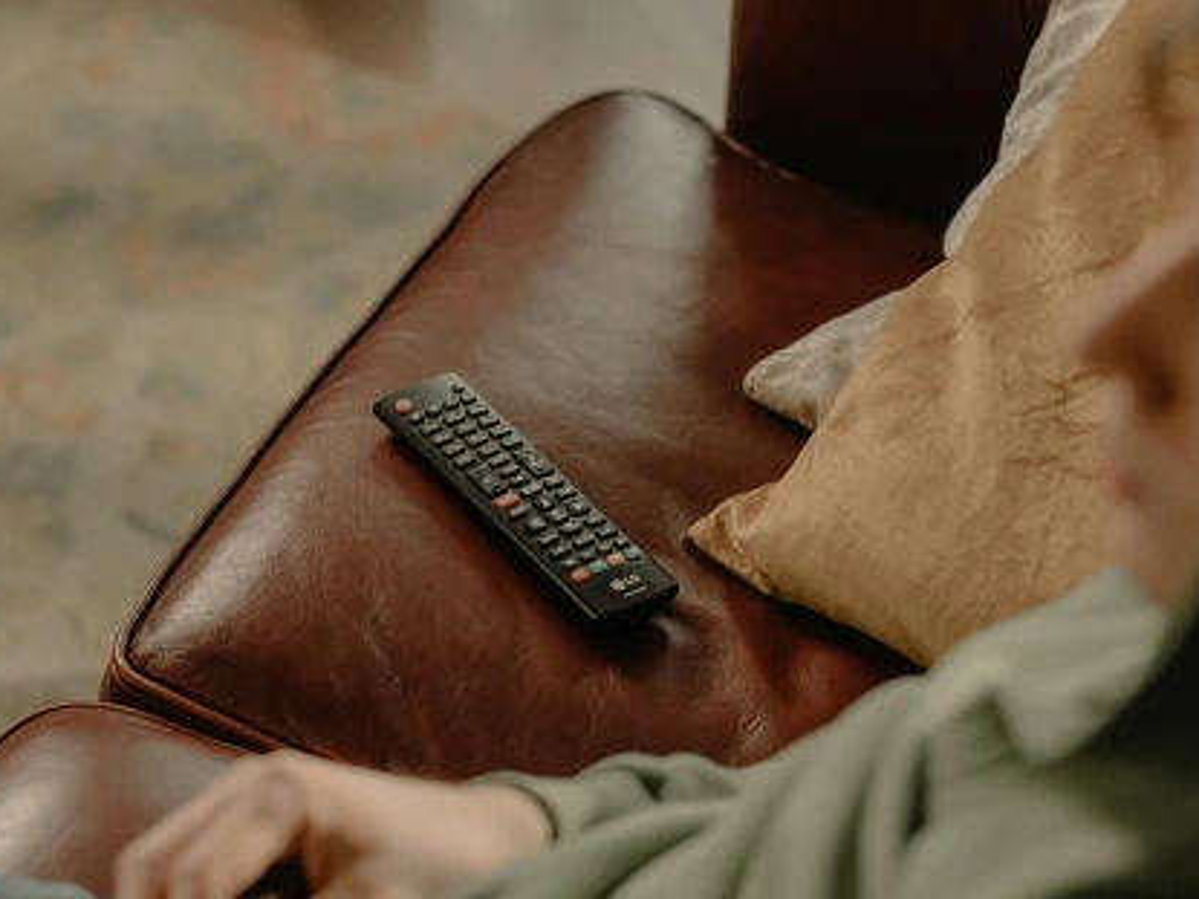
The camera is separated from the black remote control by 1.43 m.
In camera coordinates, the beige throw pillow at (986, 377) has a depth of 1.34 m.
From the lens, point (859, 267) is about 1.60 m away.
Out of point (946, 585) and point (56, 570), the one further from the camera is point (56, 570).
